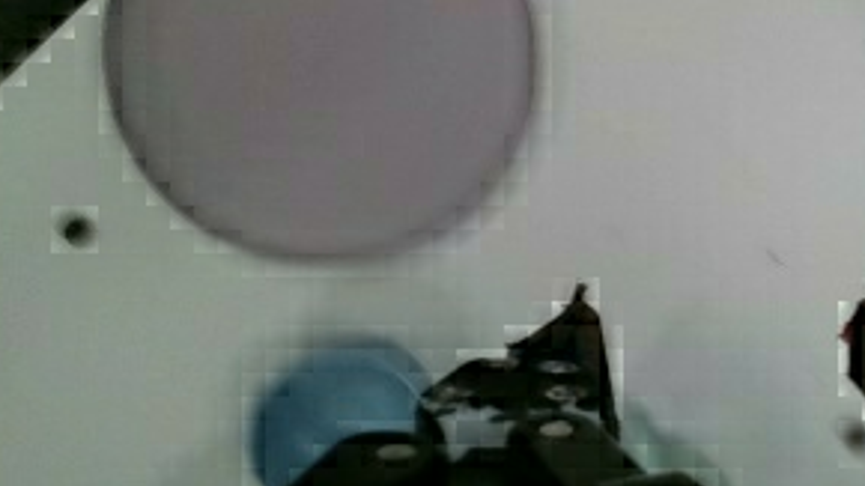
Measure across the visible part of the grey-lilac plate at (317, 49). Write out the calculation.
Actual size ≈ 23.8 cm
Opposite edges: (102, 47), (532, 47)
Size in the image = 532 − 102 = 430 px
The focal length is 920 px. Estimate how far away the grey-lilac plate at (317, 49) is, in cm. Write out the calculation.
Depth = focal length × actual size / size in the image = 920 × 23.8 / 430 = 50.9 cm
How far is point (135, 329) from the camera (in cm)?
51.8
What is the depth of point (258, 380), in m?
0.521
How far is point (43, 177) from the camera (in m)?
0.517
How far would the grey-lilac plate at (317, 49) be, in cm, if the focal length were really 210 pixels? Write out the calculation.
Depth = focal length × actual size / size in the image = 210 × 23.8 / 430 = 11.6 cm
